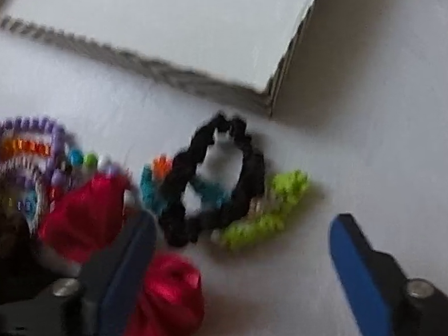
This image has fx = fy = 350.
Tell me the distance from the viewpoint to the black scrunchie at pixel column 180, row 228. That's 15.1cm.
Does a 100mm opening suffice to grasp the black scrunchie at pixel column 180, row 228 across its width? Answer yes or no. yes
